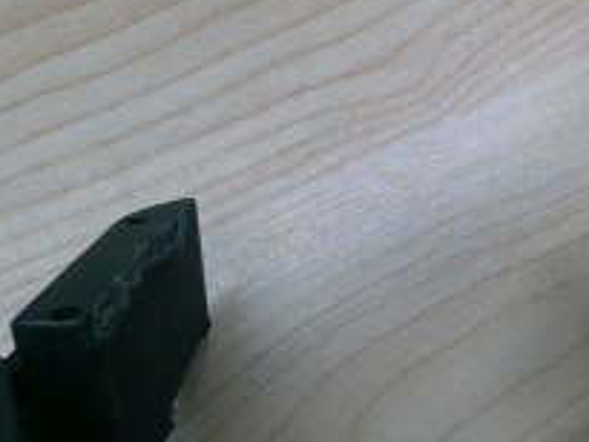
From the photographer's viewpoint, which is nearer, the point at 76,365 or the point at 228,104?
the point at 76,365

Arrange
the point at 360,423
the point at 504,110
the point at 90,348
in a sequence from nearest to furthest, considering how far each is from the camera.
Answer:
the point at 90,348 < the point at 360,423 < the point at 504,110

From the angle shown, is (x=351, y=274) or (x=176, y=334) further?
(x=351, y=274)

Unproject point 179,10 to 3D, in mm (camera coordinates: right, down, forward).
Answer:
(-24, -45, 142)

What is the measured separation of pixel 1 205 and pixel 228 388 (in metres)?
0.056

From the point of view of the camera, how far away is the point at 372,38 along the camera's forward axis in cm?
13.3

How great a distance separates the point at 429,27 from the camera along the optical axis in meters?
0.133

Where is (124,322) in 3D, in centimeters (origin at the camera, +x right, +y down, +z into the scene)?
(-1.9, 1.1, 7.2)

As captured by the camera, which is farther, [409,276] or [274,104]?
[274,104]

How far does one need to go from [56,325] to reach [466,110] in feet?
0.285

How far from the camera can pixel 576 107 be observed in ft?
0.392

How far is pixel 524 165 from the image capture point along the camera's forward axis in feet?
0.375

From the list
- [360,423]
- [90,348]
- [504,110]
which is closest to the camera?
[90,348]

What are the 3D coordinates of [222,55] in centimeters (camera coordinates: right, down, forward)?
(-1.4, -3.4, 13.4)

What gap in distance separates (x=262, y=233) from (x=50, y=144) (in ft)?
0.152

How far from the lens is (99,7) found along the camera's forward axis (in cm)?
14.4

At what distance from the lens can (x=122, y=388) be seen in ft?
0.234

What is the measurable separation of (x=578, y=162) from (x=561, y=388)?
0.044 meters

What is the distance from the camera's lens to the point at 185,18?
0.460 ft

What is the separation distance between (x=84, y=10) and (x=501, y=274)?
0.344ft

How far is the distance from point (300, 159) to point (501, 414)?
0.193 ft

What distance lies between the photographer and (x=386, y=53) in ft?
0.429

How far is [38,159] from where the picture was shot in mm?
126
